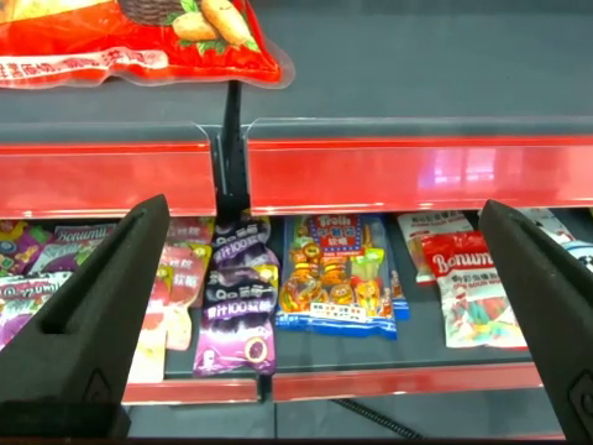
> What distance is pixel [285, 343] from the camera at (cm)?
Approximately 44.9 centimetres
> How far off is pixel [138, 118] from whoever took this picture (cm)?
Approximately 21.7 centimetres
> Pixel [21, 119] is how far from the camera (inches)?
Approximately 8.5 inches
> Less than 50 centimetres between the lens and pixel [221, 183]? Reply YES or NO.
YES
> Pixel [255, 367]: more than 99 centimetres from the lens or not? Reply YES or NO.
NO
